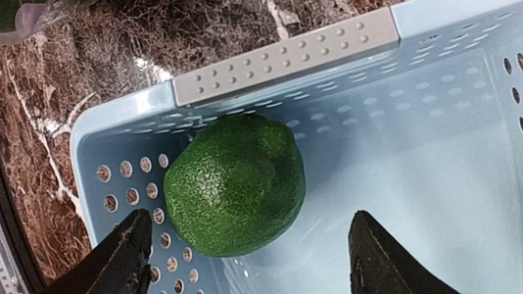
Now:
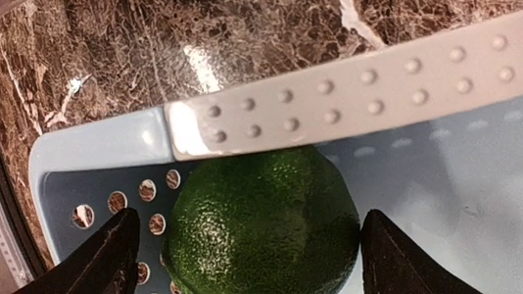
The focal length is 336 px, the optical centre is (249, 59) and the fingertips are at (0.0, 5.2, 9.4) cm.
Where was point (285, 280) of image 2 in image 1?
[252, 205]
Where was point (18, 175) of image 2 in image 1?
[18, 184]
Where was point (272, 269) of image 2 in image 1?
[247, 196]
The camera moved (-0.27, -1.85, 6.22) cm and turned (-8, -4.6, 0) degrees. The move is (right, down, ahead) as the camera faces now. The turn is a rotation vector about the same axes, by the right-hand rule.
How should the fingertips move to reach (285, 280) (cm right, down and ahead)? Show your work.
Match in image 1: (252, 205)
Lens distortion: too large to triangulate
Depth by eye ≈ 7.4 cm
Right of the camera ≈ 0.9 cm
Down from the camera ≈ 5.7 cm
From the fingertips = (right, down, depth) - fingertips = (0.9, 5.7, 7.4) - (0.0, 5.2, 9.4) = (0.9, 0.5, -2.0) cm
Would closing now pinch that exact spot? yes
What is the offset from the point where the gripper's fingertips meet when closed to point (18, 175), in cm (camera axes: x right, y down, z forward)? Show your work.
Match in image 1: (18, 184)
Lens distortion: too large to triangulate
Depth by eye ≈ 24.7 cm
Right of the camera ≈ -21.4 cm
Down from the camera ≈ 10.7 cm
From the fingertips = (right, down, depth) - fingertips = (-21.4, 10.7, 24.7) - (0.0, 5.2, 9.4) = (-21.4, 5.5, 15.3) cm
Would closing now pinch that exact spot? no
